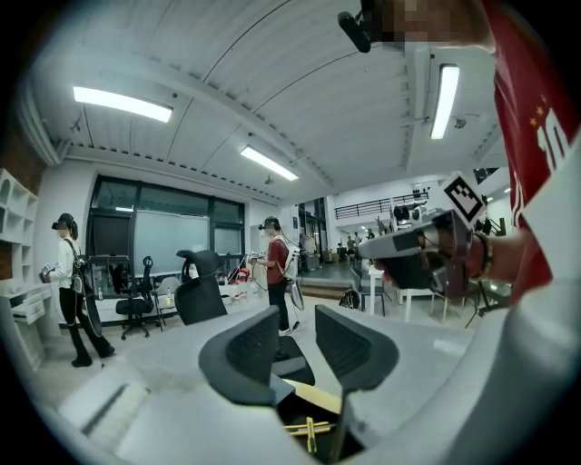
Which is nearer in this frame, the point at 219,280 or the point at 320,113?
the point at 320,113

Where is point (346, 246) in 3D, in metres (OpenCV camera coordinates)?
(2.312, 0.438, 5.788)

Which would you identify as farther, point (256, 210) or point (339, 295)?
point (256, 210)

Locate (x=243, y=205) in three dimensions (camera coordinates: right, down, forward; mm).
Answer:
(-1444, -895, 3762)

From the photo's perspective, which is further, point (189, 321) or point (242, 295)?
point (242, 295)

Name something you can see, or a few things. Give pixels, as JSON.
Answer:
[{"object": "knife", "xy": [309, 428]}]

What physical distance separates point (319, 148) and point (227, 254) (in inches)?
124.02

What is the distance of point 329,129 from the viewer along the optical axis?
171.3cm

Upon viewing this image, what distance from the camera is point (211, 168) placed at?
2.397 m

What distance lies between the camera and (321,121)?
1.564 meters

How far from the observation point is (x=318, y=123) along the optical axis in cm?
159.7

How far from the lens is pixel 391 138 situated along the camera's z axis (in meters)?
1.737

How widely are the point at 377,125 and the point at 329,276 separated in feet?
12.184

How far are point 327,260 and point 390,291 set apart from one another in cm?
347.9

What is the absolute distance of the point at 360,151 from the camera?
2182 mm

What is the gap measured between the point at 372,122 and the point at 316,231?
4292mm

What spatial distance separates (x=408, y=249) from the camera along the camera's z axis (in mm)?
135

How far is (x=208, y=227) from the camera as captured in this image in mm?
2964
